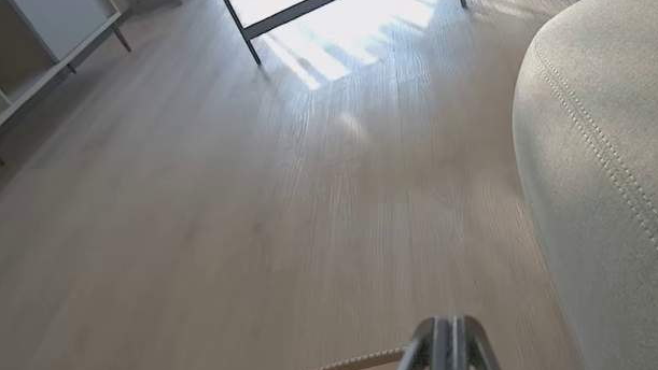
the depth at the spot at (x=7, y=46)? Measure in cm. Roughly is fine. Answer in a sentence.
Looking through the camera, the spot at (x=7, y=46) is about 219 cm away.
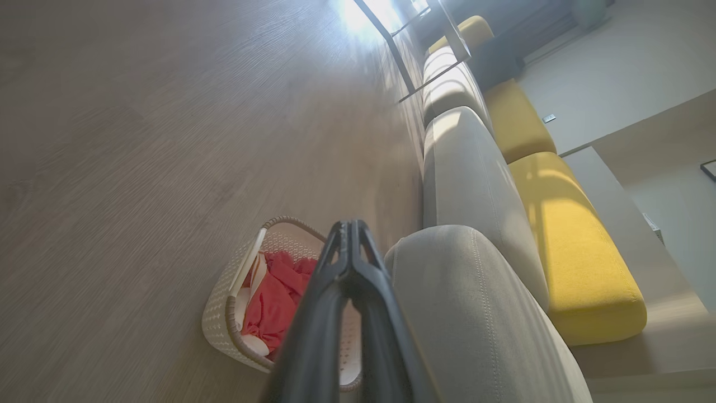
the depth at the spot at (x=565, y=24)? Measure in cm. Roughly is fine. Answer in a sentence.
Looking through the camera, the spot at (x=565, y=24) is about 291 cm away.
